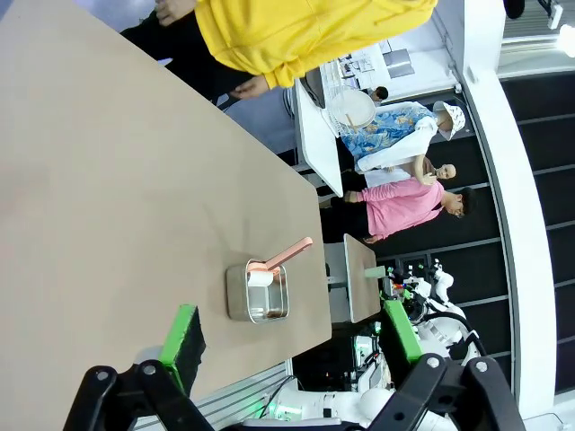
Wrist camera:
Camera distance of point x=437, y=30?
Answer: Approx. 146 in
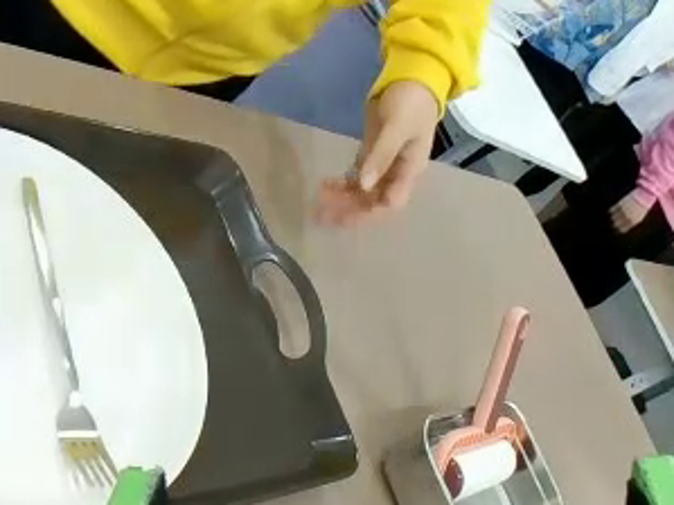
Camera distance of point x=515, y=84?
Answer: Approx. 66 in
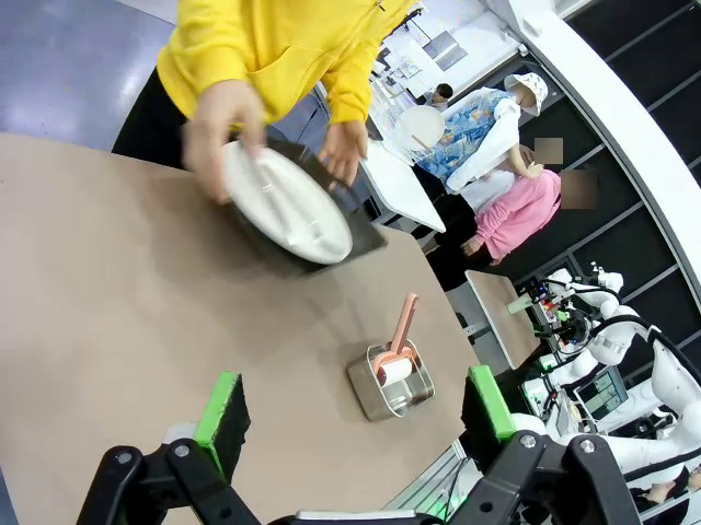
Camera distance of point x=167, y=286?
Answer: Approx. 18 in
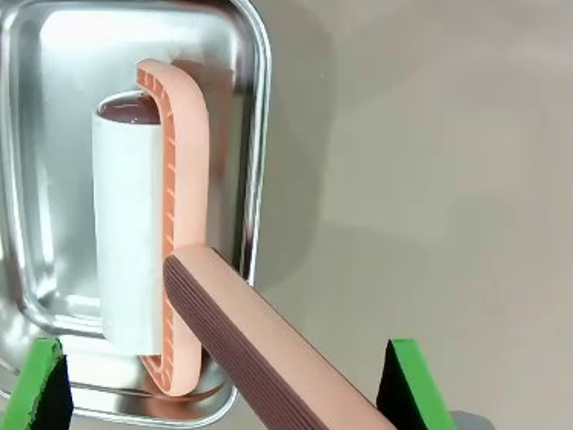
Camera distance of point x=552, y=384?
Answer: Approx. 11 in
